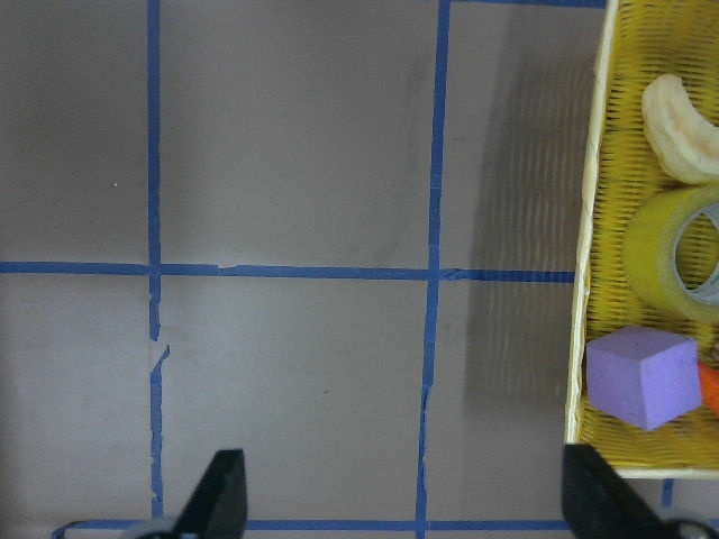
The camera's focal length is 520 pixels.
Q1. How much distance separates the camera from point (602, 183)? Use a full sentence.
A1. Along the camera's viewing axis, point (602, 183) is 0.455 meters out.

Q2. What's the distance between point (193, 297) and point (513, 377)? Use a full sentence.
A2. From point (193, 297) to point (513, 377) it is 0.296 meters.

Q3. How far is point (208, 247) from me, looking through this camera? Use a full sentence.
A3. Measured from the camera, point (208, 247) is 0.452 meters away.

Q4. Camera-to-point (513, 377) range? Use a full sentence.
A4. Measured from the camera, point (513, 377) is 0.476 meters away.

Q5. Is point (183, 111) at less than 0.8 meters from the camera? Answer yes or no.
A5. Yes

